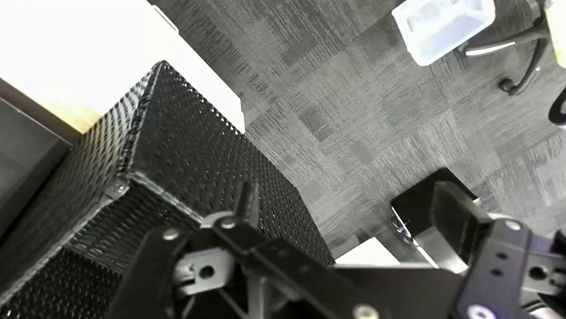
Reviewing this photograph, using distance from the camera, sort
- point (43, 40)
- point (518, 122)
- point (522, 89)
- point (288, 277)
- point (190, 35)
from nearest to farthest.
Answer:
point (288, 277) < point (43, 40) < point (190, 35) < point (522, 89) < point (518, 122)

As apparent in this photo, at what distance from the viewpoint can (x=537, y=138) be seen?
1814 millimetres

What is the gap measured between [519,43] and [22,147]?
66.82 inches

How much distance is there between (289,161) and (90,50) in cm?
114.5

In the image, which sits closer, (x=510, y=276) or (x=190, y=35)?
(x=510, y=276)

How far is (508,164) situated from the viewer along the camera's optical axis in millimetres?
1898

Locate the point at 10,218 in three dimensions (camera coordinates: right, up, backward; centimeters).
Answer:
(-30.1, -6.3, -35.7)

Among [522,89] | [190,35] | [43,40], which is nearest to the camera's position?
[43,40]

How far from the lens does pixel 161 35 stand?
995 millimetres

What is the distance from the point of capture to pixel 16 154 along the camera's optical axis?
41.8 cm

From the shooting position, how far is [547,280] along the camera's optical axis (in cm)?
11.3

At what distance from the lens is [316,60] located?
4.566 ft

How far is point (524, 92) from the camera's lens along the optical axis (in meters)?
1.634

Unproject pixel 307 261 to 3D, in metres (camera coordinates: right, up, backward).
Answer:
(0.006, -0.028, -0.090)

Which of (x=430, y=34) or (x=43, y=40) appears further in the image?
(x=430, y=34)

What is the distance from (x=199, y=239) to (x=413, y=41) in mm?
1428

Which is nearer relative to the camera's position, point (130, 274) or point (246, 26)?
point (130, 274)

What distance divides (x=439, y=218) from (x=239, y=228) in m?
0.097

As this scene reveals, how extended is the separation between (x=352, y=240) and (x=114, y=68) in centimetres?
175.5

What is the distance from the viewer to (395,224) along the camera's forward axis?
6.387 ft

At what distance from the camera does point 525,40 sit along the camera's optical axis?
134.9 centimetres

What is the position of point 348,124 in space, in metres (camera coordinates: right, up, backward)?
(0.312, 0.178, -1.600)

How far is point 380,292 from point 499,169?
7.240 ft
